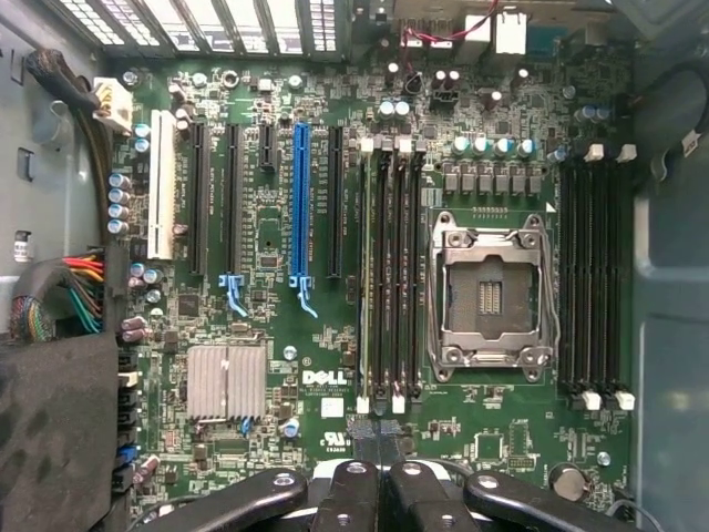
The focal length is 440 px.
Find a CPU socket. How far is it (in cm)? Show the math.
Position in the image: (486, 293)
Edges: (489, 229), (489, 367)
Apparent size = 367 - 229 = 138 px
Physical size ≈ 8.4 cm
Distance from the camera = focal length * physical size / apparent size = 440 * 8.4 / 138 = 26.8 cm
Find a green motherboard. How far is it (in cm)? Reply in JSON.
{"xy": [454, 416], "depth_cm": 27.0}
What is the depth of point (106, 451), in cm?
22.9
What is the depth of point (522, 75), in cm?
26.2
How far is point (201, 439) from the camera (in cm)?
26.5
